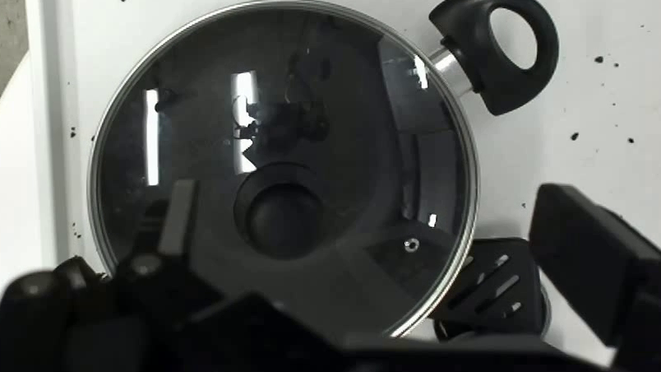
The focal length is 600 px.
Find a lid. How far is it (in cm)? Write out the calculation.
Position in the image: (285, 106)
Opposite edges: (112, 102), (470, 213)
Span in the image = sqrt((470 - 112)^2 + (213 - 102)^2) = 375 px
True span ≈ 24.1 cm
Depth = focal length * true span / span in the image = 600 * 24.1 / 375 = 38.6 cm
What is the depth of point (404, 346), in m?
0.098
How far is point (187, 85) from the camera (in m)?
0.387
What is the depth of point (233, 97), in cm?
39.1
